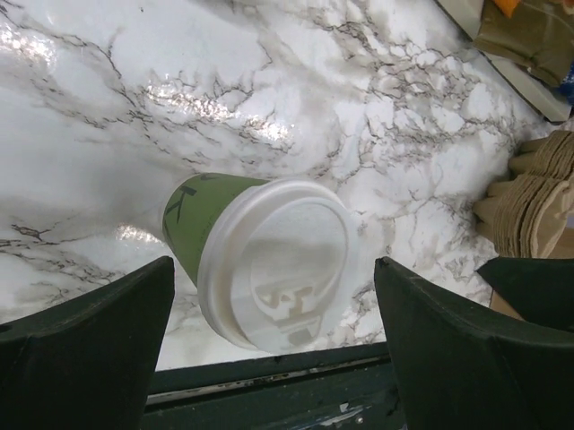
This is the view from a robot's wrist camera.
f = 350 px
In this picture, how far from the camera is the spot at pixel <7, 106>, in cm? 17.8 centimeters
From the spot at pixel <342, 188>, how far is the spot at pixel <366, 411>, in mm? 328 millimeters
